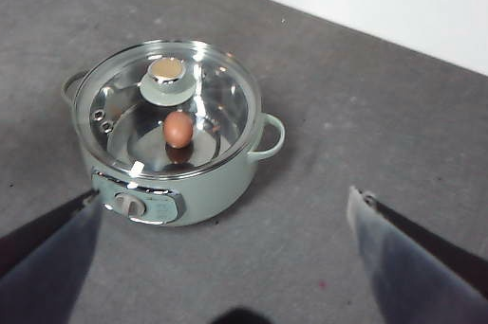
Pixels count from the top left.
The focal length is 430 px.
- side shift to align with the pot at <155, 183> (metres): left 0.090
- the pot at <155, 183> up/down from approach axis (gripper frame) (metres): down 0.172
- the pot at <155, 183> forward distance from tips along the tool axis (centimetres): 30.9
